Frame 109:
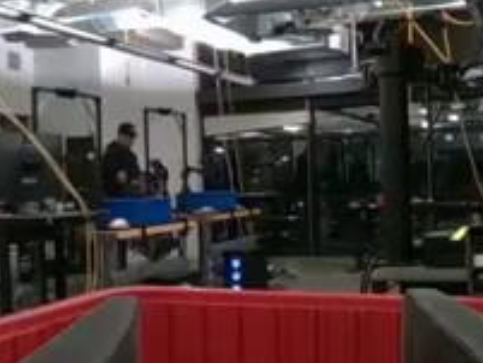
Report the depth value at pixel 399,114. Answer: 1.34 m
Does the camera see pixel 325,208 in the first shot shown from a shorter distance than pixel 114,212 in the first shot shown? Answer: no
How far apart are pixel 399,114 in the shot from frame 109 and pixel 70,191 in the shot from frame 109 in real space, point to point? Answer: 3.40 m
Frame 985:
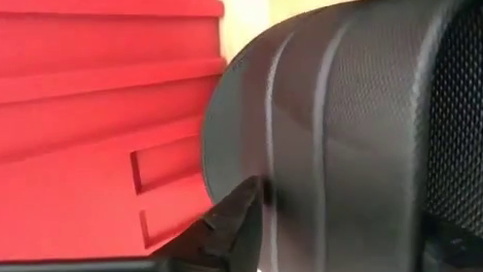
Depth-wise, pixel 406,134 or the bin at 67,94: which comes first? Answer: pixel 406,134
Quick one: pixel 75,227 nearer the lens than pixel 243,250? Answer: no
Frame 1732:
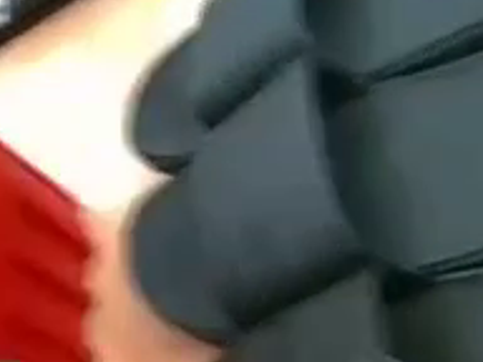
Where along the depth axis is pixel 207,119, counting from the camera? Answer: 0.37 m
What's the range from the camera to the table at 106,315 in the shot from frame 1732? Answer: 0.39 m
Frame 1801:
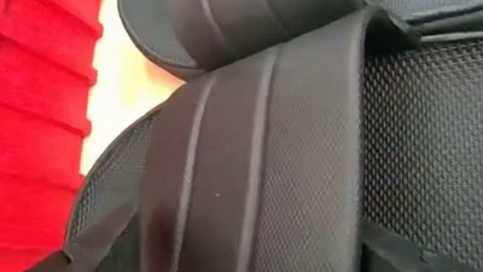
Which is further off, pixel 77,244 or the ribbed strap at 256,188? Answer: the ribbed strap at 256,188
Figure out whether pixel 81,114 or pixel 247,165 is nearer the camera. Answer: pixel 247,165
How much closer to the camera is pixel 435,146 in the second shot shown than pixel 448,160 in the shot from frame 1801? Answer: 0.03 m
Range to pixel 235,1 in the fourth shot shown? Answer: 0.13 m
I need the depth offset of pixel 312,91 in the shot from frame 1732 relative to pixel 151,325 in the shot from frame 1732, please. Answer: -0.06 m
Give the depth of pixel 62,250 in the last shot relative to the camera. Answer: 0.07 m
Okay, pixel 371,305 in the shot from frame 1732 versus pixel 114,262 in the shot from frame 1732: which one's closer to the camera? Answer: pixel 371,305 in the shot from frame 1732
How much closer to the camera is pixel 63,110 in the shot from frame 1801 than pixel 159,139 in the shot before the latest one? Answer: 0.19 m
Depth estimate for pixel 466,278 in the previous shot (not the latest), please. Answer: 0.28 m
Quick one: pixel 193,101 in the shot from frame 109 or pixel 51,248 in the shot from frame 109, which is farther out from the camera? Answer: pixel 193,101 in the shot from frame 109
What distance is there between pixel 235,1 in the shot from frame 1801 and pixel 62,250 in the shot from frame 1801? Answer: 0.09 m
